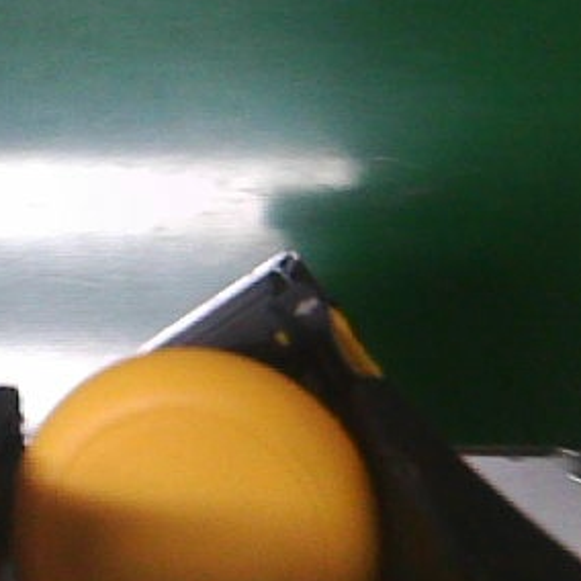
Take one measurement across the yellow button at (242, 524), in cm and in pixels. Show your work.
Physical size ≈ 3.5 cm
Endpoints: (17, 524), (377, 524)
Apparent size = 377 - 17 = 360 px
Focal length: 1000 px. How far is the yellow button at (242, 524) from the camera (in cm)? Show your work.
Distance = focal length · physical size / apparent size = 1000 · 3.5 / 360 = 9.7 cm
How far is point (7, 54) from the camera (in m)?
0.258
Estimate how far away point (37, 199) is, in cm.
25.6
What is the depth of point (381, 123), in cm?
24.3
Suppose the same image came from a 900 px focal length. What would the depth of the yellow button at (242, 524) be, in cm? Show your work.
Distance = focal length · physical size / apparent size = 900 · 3.5 / 360 = 8.8 cm
